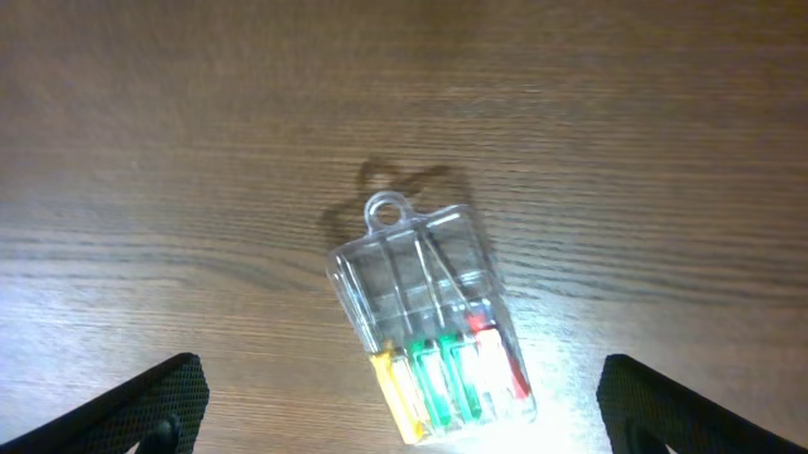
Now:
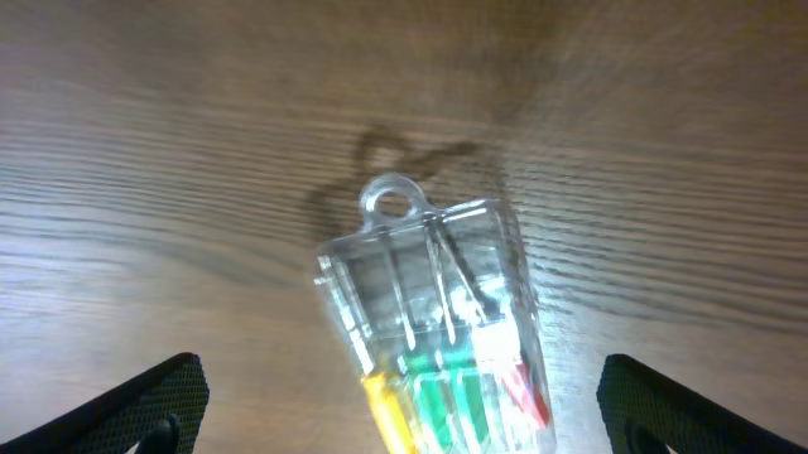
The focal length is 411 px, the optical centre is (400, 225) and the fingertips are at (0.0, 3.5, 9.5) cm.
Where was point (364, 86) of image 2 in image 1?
[362, 130]
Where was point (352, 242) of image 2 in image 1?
[358, 247]
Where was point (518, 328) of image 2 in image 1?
[494, 311]
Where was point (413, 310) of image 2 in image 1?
[409, 301]
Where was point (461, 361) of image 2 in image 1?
[450, 340]
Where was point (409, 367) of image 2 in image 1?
[409, 346]
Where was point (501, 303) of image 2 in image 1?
[479, 291]
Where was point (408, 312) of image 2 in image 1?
[405, 302]
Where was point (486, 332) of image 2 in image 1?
[469, 315]
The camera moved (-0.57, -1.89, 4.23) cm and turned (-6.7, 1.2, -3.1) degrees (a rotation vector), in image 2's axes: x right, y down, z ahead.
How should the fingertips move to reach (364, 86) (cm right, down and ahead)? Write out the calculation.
In image 1: (362, 130)
Lens distortion: small, but the shift is too small to rely on once the turn is undone
Depth by eye ≈ 12.6 cm
Right of the camera = (x − centre x) × depth / focal length = (364 − 400) × 12.6 / 411 = -1.1 cm
Down from the camera = (y − centre y) × depth / focal length = (86 − 225) × 12.6 / 411 = -4.3 cm
From the fingertips = (right, down, depth) − fingertips = (-1.1, -4.3, 12.6) − (0.0, 3.5, 9.5) = (-1.1, -7.8, 3.1) cm
Between the fingers? no
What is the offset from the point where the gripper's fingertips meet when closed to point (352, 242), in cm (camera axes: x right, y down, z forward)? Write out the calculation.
In image 1: (358, 247)
Lens distortion: small
Without the rotation = (358, 247) rotated by (6.7, -1.2, 3.1) degrees = (349, 196)
Disparity in y = 196 − 242 = -46 px
Pixels from centre = 196 − 225 = -29 px
Depth = (focal length × move down − pixels from centre × move ahead) / disparity = (411 × (-1.89) − (-29) × 4.23) / (-46) = (-776.79 − (-122.67)) / (-46) = -654.12 / (-46) = 14.2 cm
Right of the camera = (x − centre x) × depth / focal length = (352 − 400) × 14.2 / 411 = -1.7 cm
Down from the camera = (y − centre y) × depth / focal length = (242 − 225) × 14.2 / 411 = 0.6 cm
From the fingertips = (right, down, depth) − fingertips = (-1.7, 0.6, 14.2) − (0.0, 3.5, 9.5) = (-1.7, -2.9, 4.7) cm
Between the fingers? no
